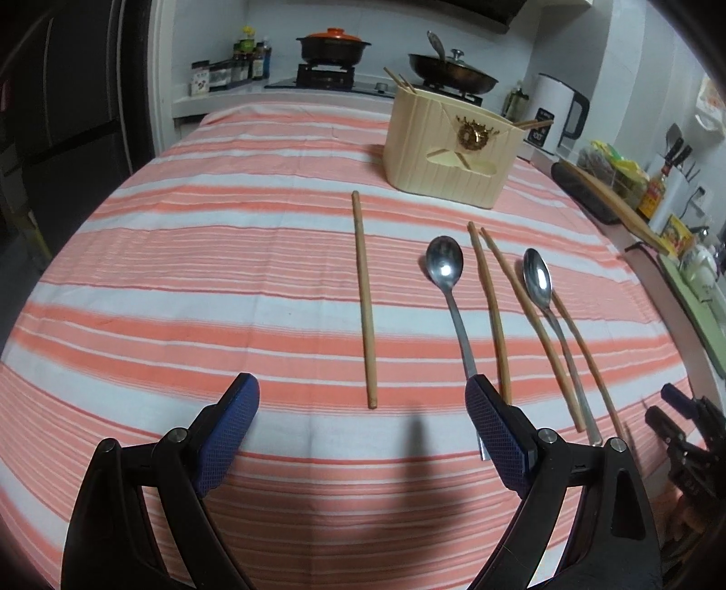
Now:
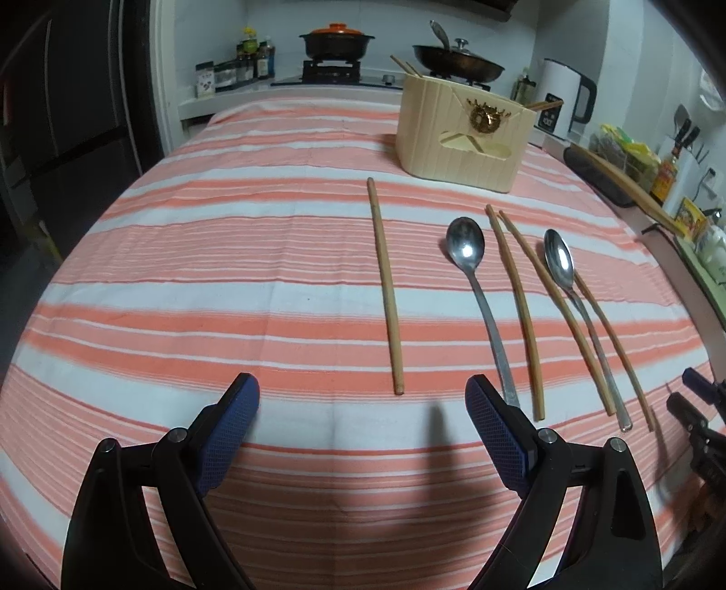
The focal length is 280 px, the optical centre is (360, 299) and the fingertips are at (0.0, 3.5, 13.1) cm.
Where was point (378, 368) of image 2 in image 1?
[354, 383]
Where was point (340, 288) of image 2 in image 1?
[321, 303]
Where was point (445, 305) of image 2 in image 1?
[421, 323]
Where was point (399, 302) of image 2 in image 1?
[377, 319]
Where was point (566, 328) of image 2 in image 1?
[540, 347]
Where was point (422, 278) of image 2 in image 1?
[400, 295]
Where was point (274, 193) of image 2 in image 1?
[261, 203]
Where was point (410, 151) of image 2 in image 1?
[397, 165]
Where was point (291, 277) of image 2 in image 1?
[274, 291]
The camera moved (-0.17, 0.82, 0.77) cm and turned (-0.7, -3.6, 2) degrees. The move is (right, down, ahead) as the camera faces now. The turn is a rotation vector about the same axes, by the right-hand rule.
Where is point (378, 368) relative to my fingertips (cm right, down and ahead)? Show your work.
Match in image 1: (354, 383)
Lens distortion: too large to triangulate
Estimated depth ≈ 14.0 cm
Right of the camera = (x - centre x) · depth / focal length = (378 - 360) · 14.0 / 280 = 0.9 cm
Down from the camera = (y - centre y) · depth / focal length = (368 - 299) · 14.0 / 280 = 3.5 cm
Offset = (right, down, depth) - fingertips = (0.9, 3.5, 14.0) - (0.0, 3.5, 13.1) = (0.9, 0.0, 0.9) cm
Would the fingertips close on that exact spot? maybe
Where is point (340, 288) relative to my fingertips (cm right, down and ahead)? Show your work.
Match in image 1: (321, 303)
Lens distortion: small
With the camera's turn undone = (321, 303) rotated by (0.7, 3.6, -2) degrees = (339, 301)
Shift in y = 301 - 288 = 13 px
Pixels from centre = 301 - 299 = 2 px
Depth = (focal length · move down - pixels from centre · move ahead) / shift = (280 · 0.82 - 2 · 0.77) / 13 = (229.6 - 1.54) / 13 = 228.06 / 13 = 17.5 cm
Right of the camera = (x - centre x) · depth / focal length = (340 - 360) · 17.5 / 280 = -1.2 cm
Down from the camera = (y - centre y) · depth / focal length = (288 - 299) · 17.5 / 280 = -0.7 cm
Offset = (right, down, depth) - fingertips = (-1.2, -0.7, 17.5) - (0.0, 3.5, 13.1) = (-1.2, -4.2, 4.4) cm
Would the fingertips close on that exact spot? no
